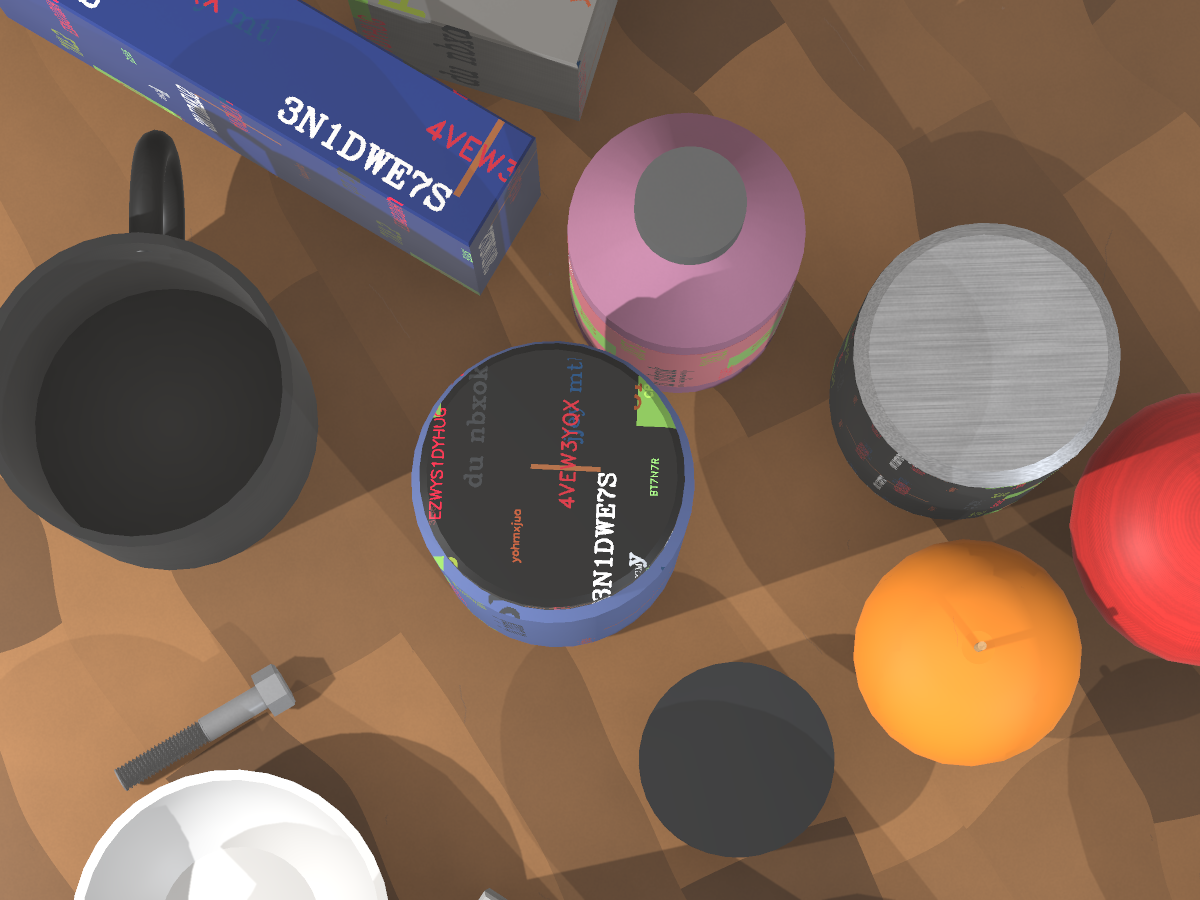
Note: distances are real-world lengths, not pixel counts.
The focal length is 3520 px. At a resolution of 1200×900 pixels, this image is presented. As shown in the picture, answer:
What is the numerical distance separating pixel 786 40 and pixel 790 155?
36 millimetres

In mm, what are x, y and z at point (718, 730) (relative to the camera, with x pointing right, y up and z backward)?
(35, -83, -1048)

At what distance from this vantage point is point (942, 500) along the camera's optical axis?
3.341ft

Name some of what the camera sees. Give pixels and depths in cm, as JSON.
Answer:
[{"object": "bottle", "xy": [684, 249], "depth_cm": 93.7}, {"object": "mug", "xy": [152, 390], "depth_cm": 107.6}]

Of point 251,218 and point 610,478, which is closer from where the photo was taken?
point 610,478

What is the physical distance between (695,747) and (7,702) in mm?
210

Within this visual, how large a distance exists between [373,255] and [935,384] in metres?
0.20

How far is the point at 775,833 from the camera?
3.427ft

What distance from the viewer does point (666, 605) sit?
1074mm

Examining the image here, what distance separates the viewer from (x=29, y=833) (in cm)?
106.6

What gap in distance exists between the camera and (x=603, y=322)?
0.99 meters

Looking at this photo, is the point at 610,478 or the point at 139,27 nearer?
the point at 610,478

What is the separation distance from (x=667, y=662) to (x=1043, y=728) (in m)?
0.12

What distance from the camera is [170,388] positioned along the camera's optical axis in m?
1.08

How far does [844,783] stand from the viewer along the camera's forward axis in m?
1.07

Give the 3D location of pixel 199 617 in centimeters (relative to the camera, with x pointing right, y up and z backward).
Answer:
(-12.2, -5.1, -107.3)

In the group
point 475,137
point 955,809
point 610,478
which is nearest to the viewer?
point 610,478

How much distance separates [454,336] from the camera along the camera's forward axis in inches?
42.61
